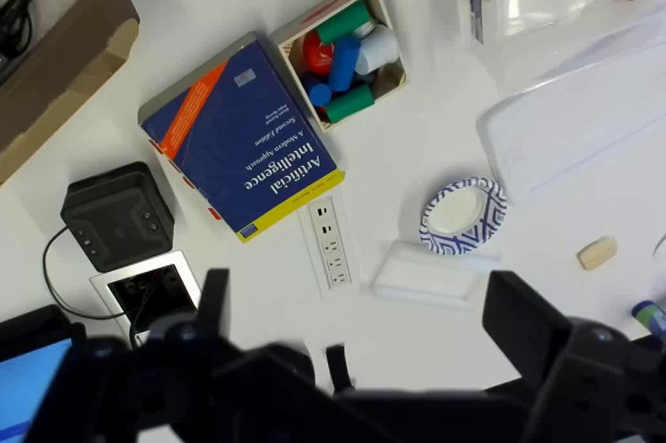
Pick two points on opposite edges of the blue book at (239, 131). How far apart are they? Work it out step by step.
Actual span ≈ 24.5 cm
Endpoints: (196, 68), (293, 211)
Span in the image = √((293 - 196)² + (211 - 68)²) = 173 px
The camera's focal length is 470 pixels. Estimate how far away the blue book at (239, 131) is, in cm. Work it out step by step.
Depth = focal length · actual span / span in the image = 470 · 24.5 / 173 = 66.6 cm
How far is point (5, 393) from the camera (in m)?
0.734
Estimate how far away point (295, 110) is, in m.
0.631
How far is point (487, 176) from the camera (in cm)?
79.2
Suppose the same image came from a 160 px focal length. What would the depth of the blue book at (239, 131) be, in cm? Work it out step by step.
Depth = focal length · actual span / span in the image = 160 · 24.5 / 173 = 22.7 cm
